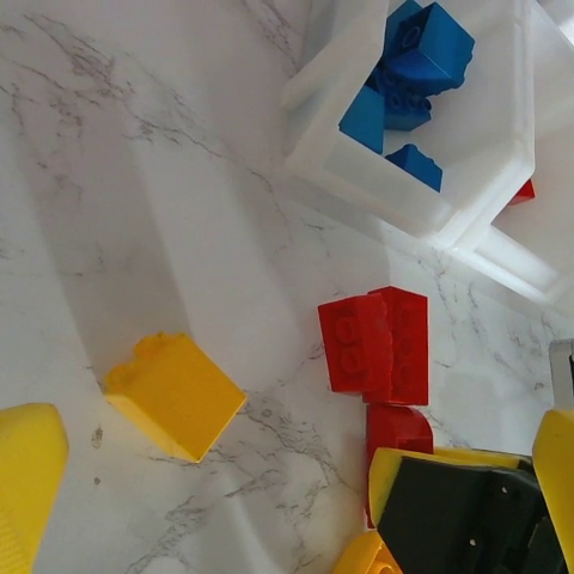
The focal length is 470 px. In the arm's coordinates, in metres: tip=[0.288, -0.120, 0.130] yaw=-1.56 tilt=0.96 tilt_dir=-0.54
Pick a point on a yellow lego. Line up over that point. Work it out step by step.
Yellow lego: pixel (173, 392)
Spot straight below the gripper: (147, 418)
Gap right in the picture ≈ 0.008 m
Gap up in the picture ≈ 0.009 m
Picture right, in the arm's axes = (cos(yaw), sin(yaw)) = (cos(-1.56), sin(-1.56)) = (0.011, -1.000)
Picture up, in the arm's axes = (-sin(yaw), cos(yaw)) = (1.000, 0.011)
Move = gap right × picture right + gap up × picture up = 0.008 × (0.011, -1.000) + 0.009 × (1.000, 0.011) = (0.009, -0.008) m
Target = tip + move = (0.288, -0.120) + (0.009, -0.008) = (0.297, -0.128) m
Length of the move = √(0.009² + (-0.008)²) = 0.012 m
Already lined up (within 0.02 m)? 0.012 < 0.02, so yes
